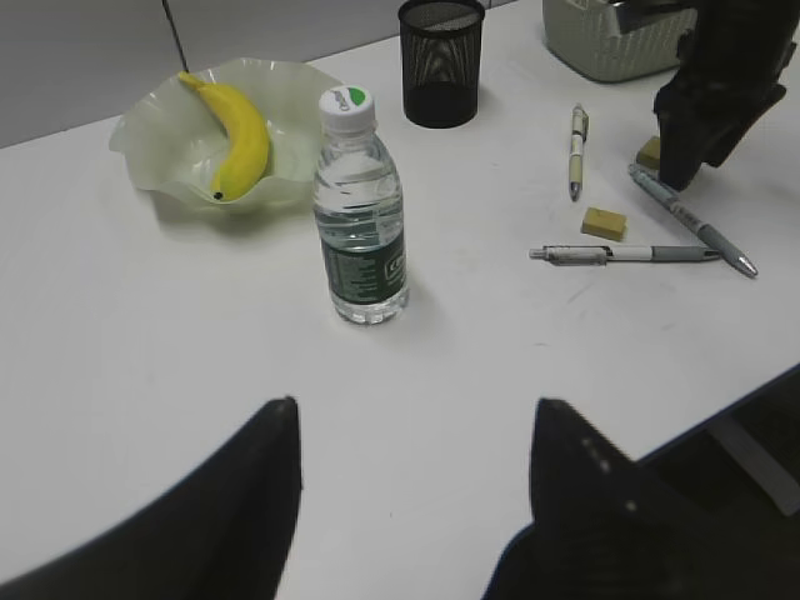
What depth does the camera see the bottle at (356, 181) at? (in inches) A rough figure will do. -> 14 in.
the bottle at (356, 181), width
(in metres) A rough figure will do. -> My estimate is 0.05 m.
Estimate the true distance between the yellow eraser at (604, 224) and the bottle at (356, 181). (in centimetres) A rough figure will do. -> They're about 23 cm apart.
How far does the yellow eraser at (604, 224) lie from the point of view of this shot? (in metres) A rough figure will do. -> I'd say 0.50 m.
